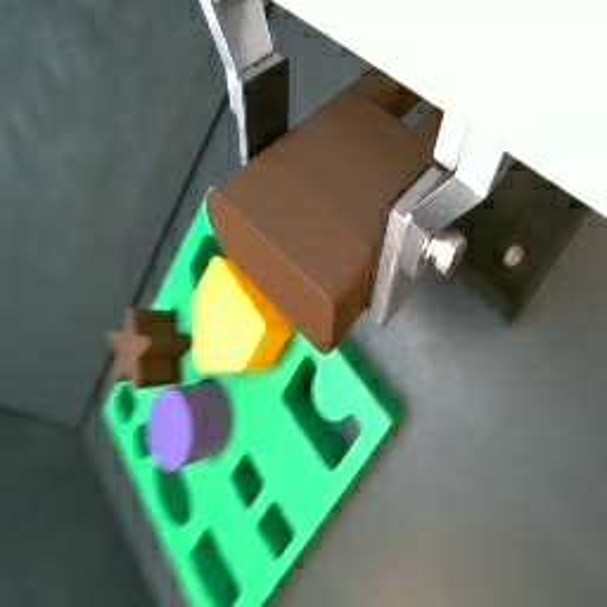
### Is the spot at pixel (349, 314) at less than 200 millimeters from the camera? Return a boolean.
true

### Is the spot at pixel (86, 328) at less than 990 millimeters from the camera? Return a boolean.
true

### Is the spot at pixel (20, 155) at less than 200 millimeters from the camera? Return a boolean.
false

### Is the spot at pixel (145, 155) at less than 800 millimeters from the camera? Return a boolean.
true

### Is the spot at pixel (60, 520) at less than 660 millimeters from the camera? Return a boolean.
true

